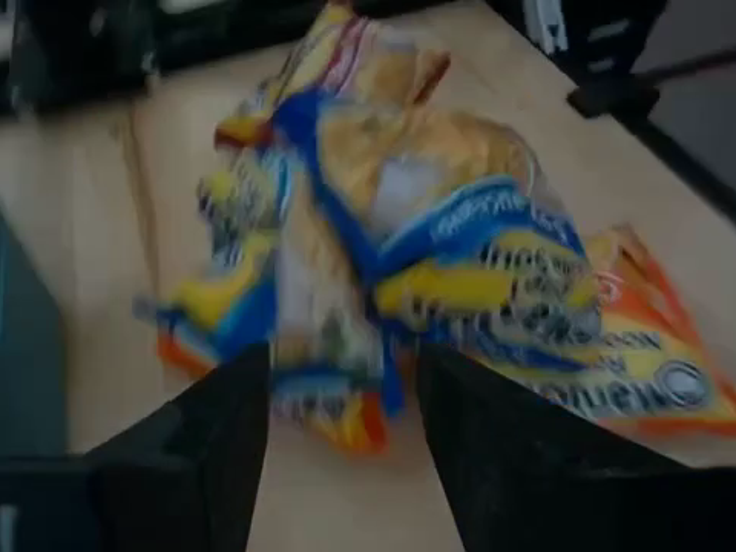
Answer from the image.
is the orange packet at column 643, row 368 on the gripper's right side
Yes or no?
Yes.

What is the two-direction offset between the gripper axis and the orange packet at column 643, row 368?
0.129 metres right and 0.048 metres down.

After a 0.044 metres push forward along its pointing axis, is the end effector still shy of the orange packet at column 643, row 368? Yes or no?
Yes.

